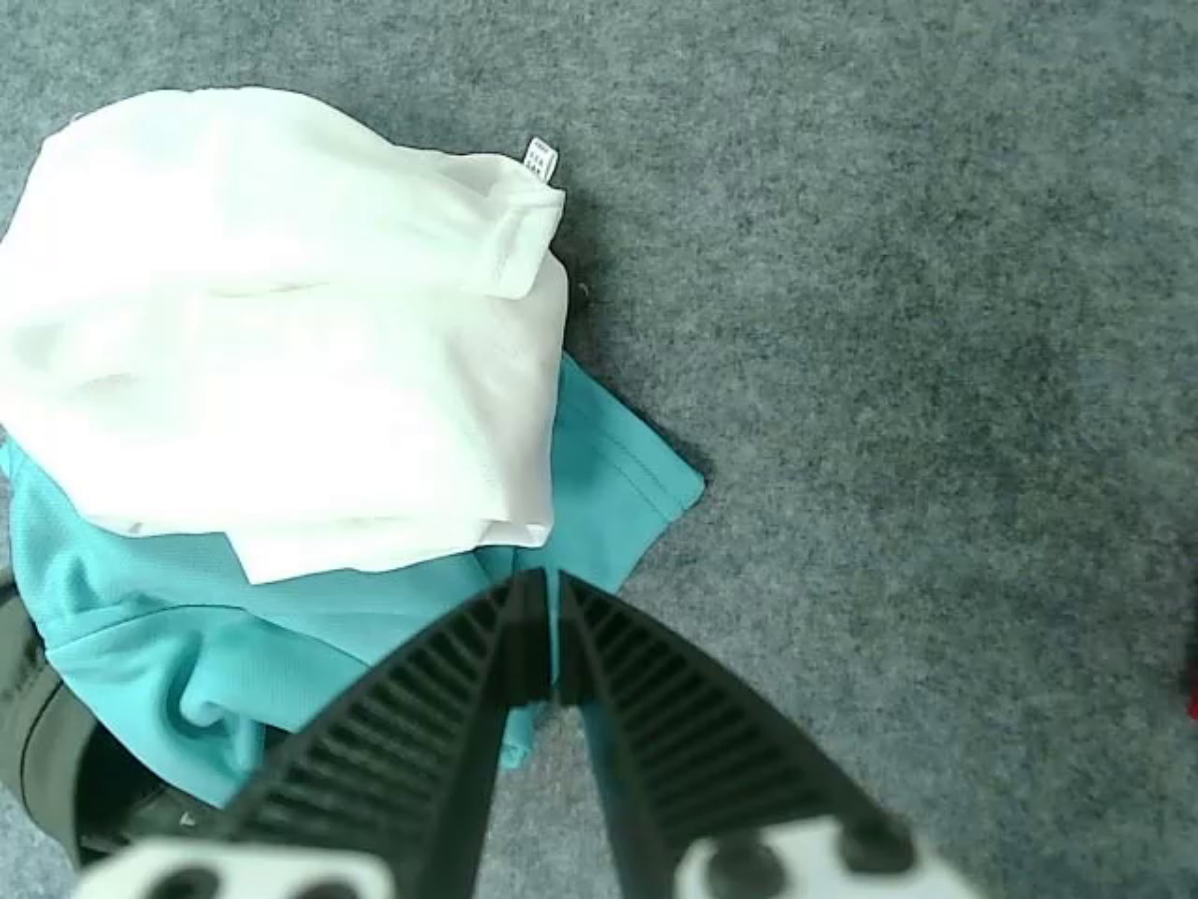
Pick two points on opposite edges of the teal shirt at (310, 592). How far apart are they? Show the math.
Real size ≈ 16.8 cm
Edges: (42, 633), (653, 542)
Size in the image = sqrt((653 - 42)^2 + (633 - 542)^2) = 618 px
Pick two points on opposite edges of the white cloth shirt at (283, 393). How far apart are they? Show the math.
Real size ≈ 12.2 cm
Edges: (283, 92), (283, 577)
Size in the image = 577 - 92 = 485 px
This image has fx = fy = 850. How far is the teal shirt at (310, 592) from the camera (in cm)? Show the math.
Distance = focal length * real size / size in the image = 850 * 16.8 / 618 = 23.1 cm
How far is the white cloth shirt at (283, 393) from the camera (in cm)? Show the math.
Distance = focal length * real size / size in the image = 850 * 12.2 / 485 = 21.4 cm
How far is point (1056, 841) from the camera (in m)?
0.270
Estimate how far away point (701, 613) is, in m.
0.270
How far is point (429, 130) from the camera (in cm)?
26.5
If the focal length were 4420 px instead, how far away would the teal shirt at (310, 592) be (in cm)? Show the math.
Distance = focal length * real size / size in the image = 4420 * 16.8 / 618 = 120.2 cm
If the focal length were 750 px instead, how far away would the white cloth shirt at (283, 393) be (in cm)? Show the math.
Distance = focal length * real size / size in the image = 750 * 12.2 / 485 = 18.9 cm
